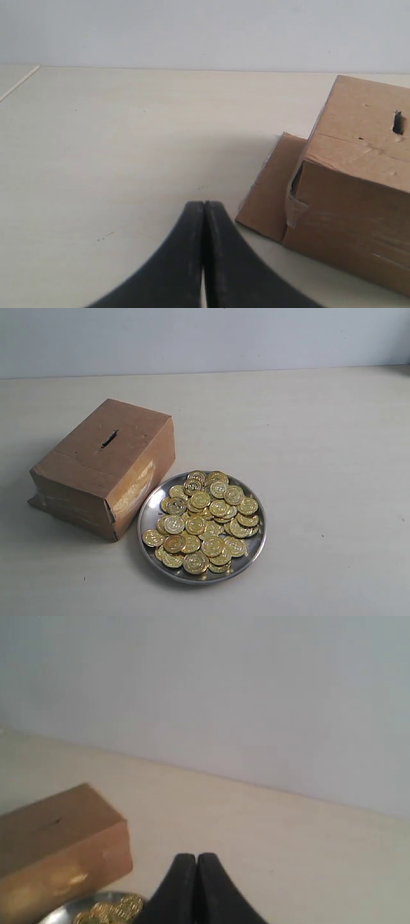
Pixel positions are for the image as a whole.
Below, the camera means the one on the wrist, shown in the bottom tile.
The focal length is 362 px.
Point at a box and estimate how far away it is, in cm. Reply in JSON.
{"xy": [48, 844], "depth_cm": 46.7}
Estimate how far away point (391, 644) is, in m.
0.49
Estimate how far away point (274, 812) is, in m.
0.66
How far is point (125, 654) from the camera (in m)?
0.69
